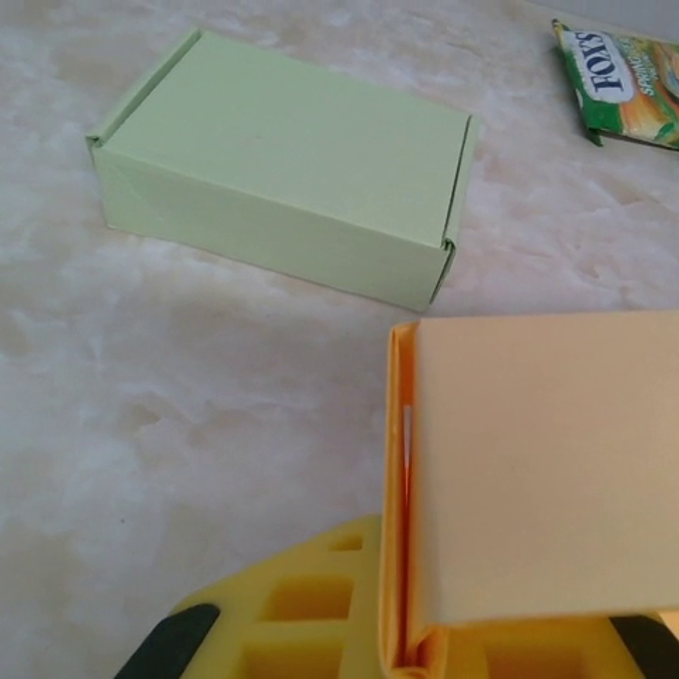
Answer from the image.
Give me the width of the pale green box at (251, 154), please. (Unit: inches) Just about 5.9 in.
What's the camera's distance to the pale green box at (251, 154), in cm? About 23.1 cm.
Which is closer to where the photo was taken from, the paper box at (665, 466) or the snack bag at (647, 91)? Going with the paper box.
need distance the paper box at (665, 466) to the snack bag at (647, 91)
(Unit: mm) About 400 mm, straight-line.
